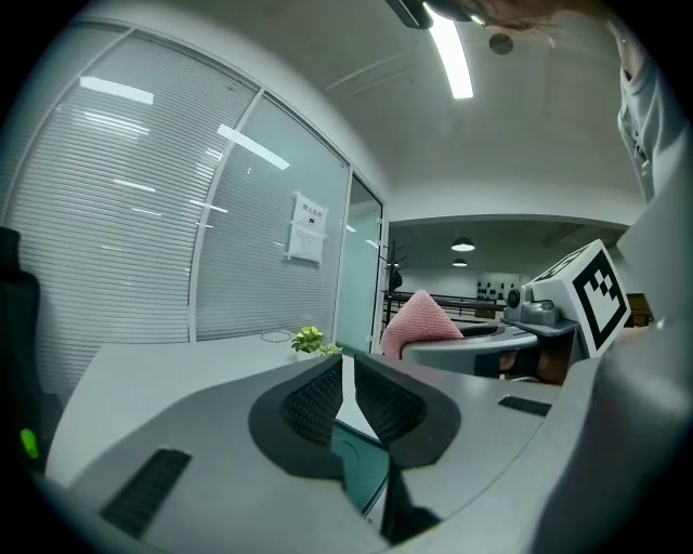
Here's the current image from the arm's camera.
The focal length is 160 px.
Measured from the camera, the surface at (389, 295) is 2.2 m away.
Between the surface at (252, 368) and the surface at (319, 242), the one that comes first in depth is the surface at (252, 368).
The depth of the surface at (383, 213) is 2.3 m.
